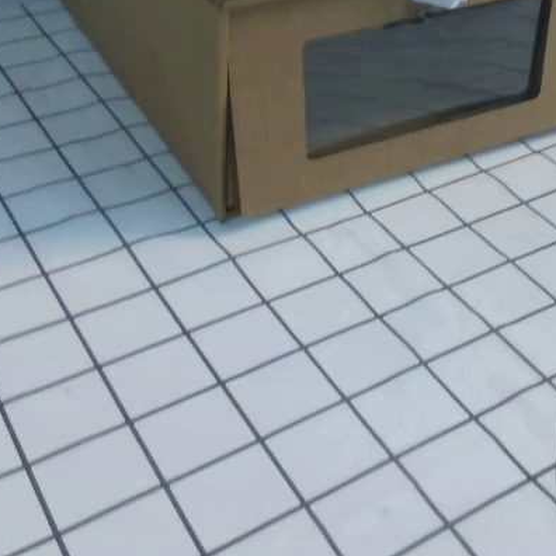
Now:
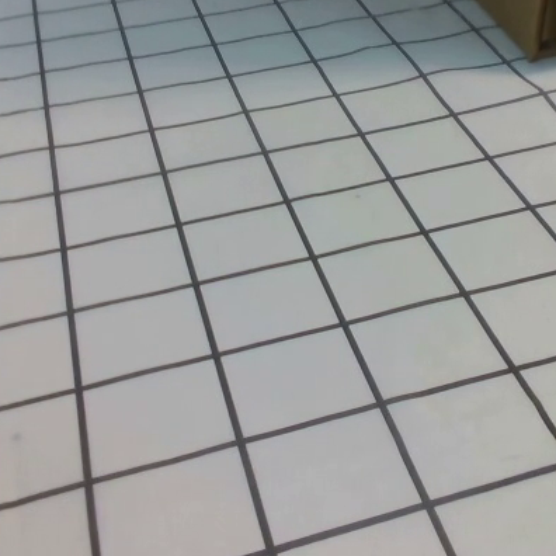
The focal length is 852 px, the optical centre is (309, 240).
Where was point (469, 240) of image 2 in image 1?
[169, 429]
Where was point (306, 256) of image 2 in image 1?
[20, 465]
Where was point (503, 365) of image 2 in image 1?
[196, 554]
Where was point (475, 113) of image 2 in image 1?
[174, 283]
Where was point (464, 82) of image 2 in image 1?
[163, 249]
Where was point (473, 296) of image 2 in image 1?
[172, 486]
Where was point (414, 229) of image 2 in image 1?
[121, 420]
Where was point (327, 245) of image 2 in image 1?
[40, 449]
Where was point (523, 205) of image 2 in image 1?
[215, 381]
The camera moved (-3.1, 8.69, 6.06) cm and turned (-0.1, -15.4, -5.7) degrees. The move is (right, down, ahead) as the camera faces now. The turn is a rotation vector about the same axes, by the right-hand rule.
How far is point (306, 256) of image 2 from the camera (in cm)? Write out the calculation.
Same point in image 1: (20, 465)
Lens distortion: small
Corrected for the turn = (20, 465) rotated by (0.1, 15.4, 5.7) degrees = (240, 434)
Disparity in y = 434 − 256 = 178 px
Pixels from centre = 434 − 240 = 194 px
Depth = (focal length × move down − pixels from centre × move ahead) ÷ disparity = (852 × 8.69 − 194 × 6.06) ÷ 178 = (7403.88 − 1175.64) ÷ 178 = 6228.24 ÷ 178 = 35.0 cm
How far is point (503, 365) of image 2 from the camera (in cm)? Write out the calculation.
Same point in image 1: (196, 554)
Lens distortion: small
Corrected for the turn = (196, 554) rotated by (0.1, 15.4, 5.7) degrees = (395, 550)
Disparity in y = 550 − 365 = 185 px
Pixels from centre = 550 − 240 = 310 px
Depth = (focal length × move down − pixels from centre × move ahead) ÷ disparity = (852 × 8.69 − 310 × 6.06) ÷ 185 = (7403.88 − 1878.6) ÷ 185 = 5525.28 ÷ 185 = 29.9 cm
